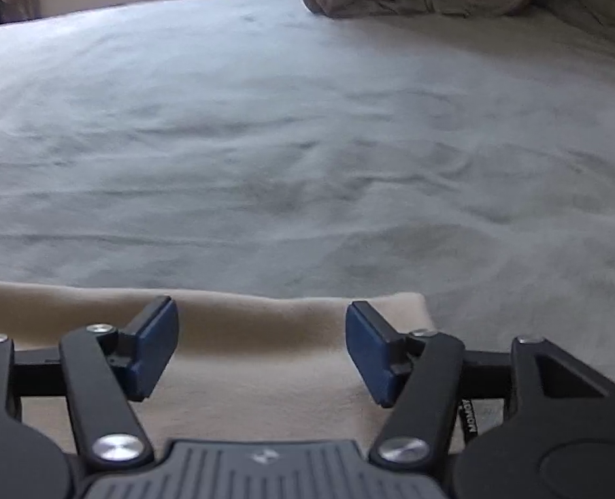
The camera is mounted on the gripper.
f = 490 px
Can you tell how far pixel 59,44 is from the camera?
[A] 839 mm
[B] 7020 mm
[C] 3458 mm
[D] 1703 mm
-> [A] 839 mm
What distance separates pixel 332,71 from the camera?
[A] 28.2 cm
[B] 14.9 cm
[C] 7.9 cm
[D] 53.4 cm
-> [D] 53.4 cm
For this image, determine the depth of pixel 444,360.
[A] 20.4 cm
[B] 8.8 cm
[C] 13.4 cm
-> [B] 8.8 cm
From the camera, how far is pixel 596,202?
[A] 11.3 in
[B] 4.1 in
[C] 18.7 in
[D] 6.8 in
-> [A] 11.3 in
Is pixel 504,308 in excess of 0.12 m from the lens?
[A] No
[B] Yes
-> [B] Yes
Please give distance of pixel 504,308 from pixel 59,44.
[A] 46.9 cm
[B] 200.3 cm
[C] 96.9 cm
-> [C] 96.9 cm
